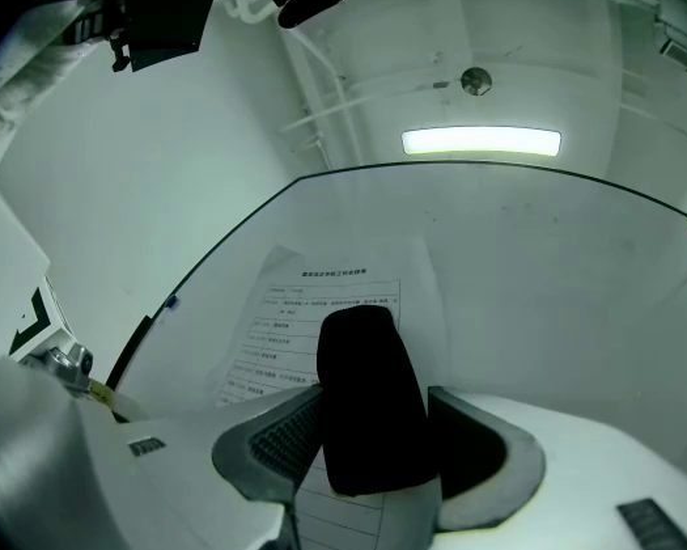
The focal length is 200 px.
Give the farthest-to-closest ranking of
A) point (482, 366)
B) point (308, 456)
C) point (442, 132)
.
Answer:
point (442, 132)
point (482, 366)
point (308, 456)

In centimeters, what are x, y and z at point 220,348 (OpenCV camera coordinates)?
(-14.3, 8.2, 20.4)

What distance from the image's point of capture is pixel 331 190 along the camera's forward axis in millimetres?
436

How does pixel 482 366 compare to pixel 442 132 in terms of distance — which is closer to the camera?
pixel 482 366

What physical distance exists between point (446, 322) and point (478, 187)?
0.272 meters

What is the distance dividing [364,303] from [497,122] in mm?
2256

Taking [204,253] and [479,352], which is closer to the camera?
[479,352]

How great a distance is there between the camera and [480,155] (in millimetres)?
1208

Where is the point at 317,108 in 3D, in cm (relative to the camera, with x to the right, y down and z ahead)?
(-33.5, -179.5, 181.1)

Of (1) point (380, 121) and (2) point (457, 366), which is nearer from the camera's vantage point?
(2) point (457, 366)

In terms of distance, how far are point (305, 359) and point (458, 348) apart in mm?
123

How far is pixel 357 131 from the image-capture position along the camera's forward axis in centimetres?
188.3

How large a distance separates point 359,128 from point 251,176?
3.992 ft

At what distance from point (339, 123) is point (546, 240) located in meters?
2.317

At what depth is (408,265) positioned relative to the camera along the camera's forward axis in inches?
7.77

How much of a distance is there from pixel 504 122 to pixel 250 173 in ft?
7.664

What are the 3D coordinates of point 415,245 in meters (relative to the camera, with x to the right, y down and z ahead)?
(0.082, -0.035, 0.216)

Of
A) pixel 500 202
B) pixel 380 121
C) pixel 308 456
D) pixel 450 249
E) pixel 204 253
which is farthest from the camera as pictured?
pixel 380 121

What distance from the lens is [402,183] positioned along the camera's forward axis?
355mm

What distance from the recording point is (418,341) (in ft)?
0.450

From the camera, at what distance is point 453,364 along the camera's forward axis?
4.54 inches

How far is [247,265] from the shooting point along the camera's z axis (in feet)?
1.031

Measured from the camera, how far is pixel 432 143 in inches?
47.86
